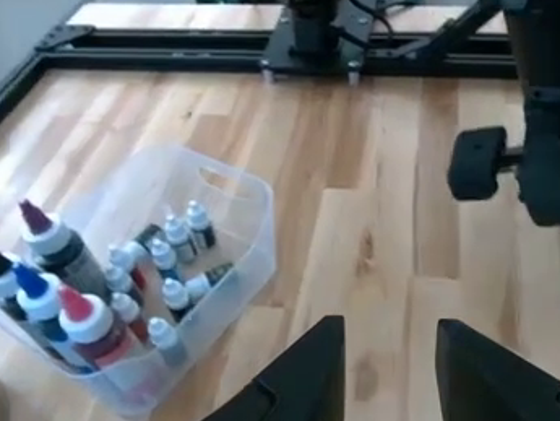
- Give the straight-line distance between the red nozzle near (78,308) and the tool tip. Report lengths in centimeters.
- Around 28.3 centimeters.
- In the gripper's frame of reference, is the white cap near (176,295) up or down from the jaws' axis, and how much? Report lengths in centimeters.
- Down 11.8 centimeters.
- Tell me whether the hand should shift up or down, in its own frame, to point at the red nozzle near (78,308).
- Down.
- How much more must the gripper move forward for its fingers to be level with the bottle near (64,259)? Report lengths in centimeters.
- Around 25.5 centimeters.
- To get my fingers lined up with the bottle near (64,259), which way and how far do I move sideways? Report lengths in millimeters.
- Left 218 millimeters.
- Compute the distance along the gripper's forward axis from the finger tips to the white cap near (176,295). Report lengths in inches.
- Around 11.2 inches.
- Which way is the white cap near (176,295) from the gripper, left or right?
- Left.
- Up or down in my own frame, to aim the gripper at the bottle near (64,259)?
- Down.
